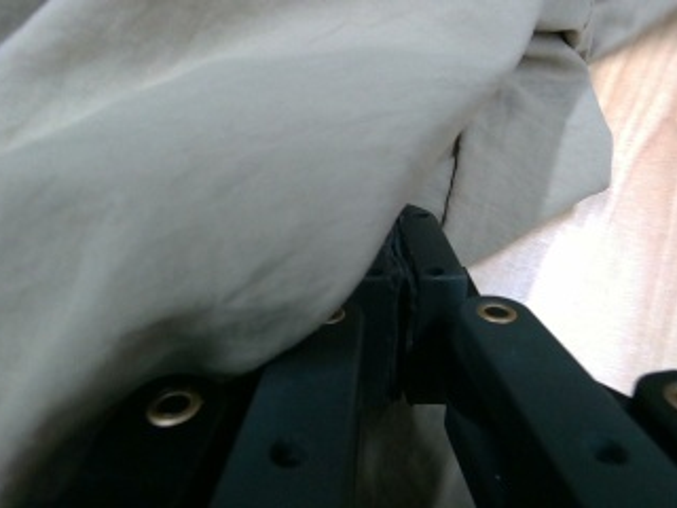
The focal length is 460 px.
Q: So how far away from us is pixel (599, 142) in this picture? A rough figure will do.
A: 4 inches.
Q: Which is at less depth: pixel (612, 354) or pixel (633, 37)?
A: Pixel (612, 354).
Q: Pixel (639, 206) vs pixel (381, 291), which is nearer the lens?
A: Pixel (381, 291).
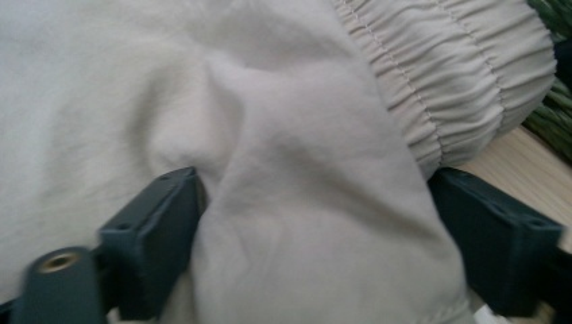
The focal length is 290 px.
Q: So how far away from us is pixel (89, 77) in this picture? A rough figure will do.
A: 6 inches.
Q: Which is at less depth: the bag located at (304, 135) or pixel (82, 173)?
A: The bag located at (304, 135).
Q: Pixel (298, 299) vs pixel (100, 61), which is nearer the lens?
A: Pixel (298, 299).
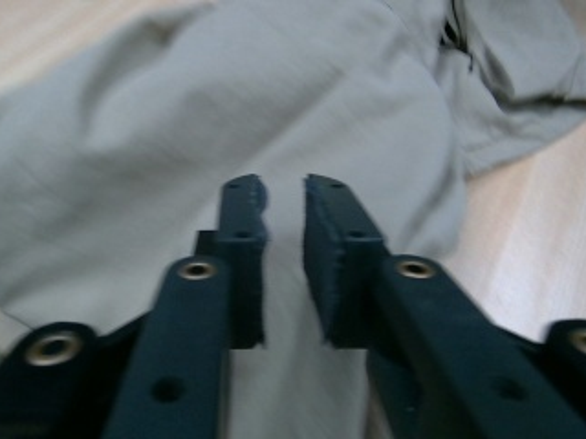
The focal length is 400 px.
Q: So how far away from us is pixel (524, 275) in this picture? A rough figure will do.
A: 9 inches.
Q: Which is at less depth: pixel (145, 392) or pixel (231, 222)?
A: Pixel (145, 392).
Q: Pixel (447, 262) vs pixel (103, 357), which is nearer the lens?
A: Pixel (103, 357).
